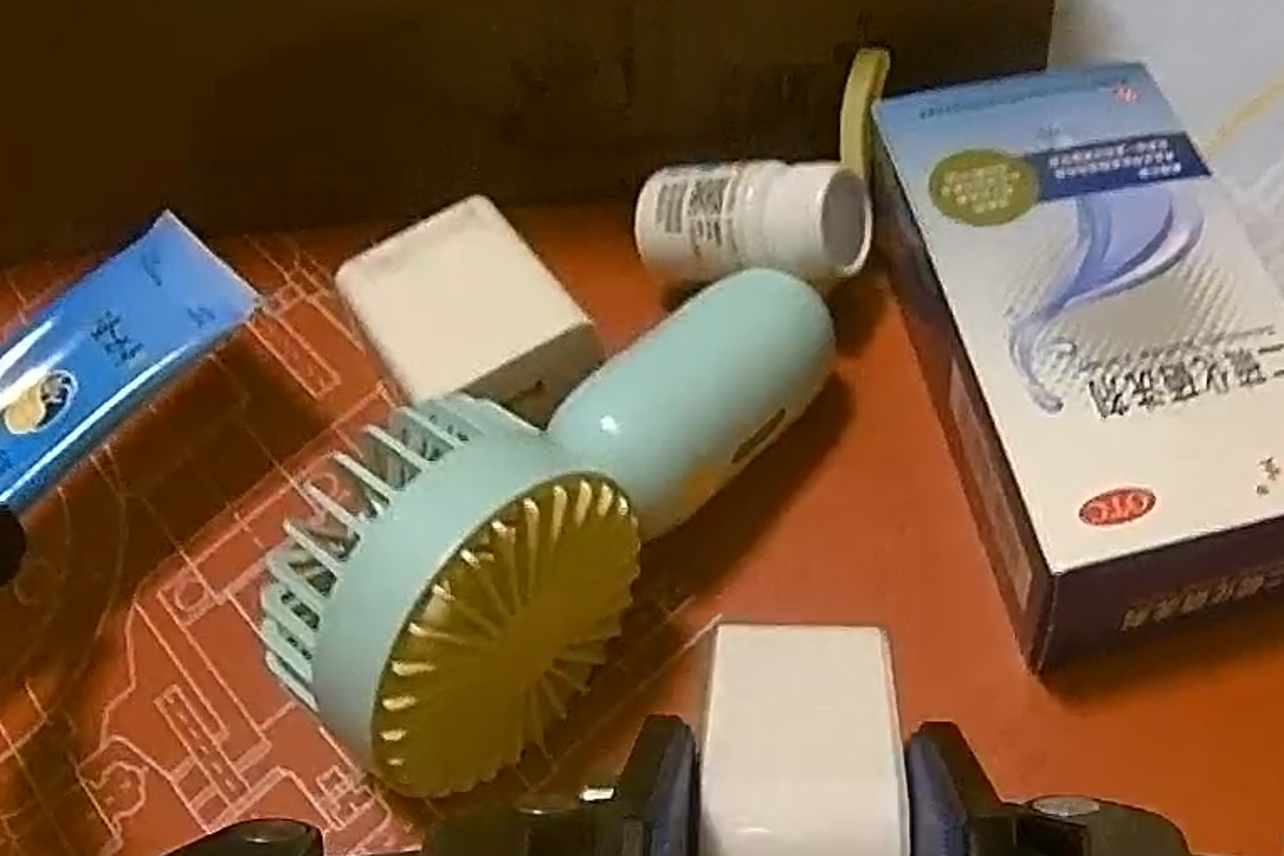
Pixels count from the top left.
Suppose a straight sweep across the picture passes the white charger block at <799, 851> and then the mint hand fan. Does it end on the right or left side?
left
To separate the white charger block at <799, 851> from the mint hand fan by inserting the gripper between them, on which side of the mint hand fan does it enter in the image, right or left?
right
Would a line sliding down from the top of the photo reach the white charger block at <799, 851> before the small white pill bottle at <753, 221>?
no
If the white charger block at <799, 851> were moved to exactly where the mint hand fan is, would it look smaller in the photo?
yes
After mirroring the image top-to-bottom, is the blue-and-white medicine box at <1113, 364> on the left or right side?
right
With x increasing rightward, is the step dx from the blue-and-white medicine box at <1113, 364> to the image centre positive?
no
